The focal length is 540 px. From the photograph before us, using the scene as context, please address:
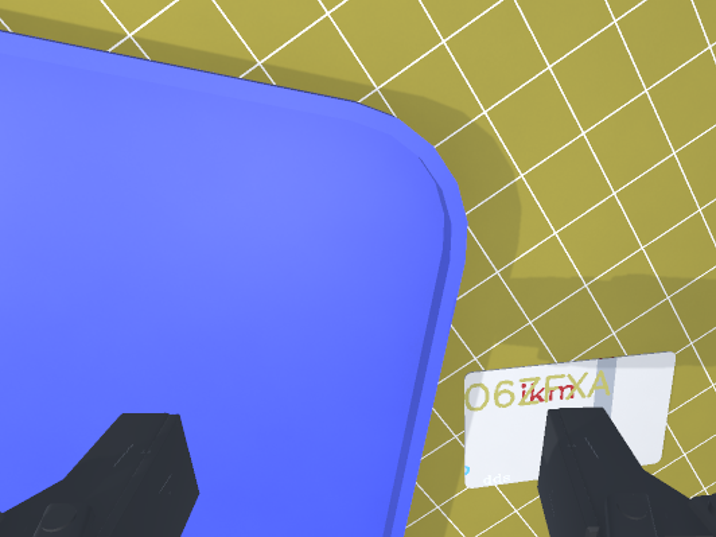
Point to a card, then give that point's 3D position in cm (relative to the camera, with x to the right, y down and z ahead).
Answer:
(532, 389), at (6.8, 4.7, 20.2)

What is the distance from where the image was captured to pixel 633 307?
0.19 meters

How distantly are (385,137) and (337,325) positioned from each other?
6.5 centimetres

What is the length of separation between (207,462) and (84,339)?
0.197 feet

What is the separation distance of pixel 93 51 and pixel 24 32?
2.8cm

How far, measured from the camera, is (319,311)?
18.6cm

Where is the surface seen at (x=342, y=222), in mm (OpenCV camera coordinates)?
(-4, -15, 177)

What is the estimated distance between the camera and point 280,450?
0.20m

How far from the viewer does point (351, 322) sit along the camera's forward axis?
0.19 metres

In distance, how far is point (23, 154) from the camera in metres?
0.17

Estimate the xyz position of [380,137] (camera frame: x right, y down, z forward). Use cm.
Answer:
(0.7, -4.0, 16.8)

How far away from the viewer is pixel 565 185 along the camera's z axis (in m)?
0.18

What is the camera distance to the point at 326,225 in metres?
0.18

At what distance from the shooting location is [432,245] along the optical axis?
18.0 centimetres

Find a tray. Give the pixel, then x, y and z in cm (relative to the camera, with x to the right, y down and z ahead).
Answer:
[148, 298], at (-6.5, 1.0, 18.3)
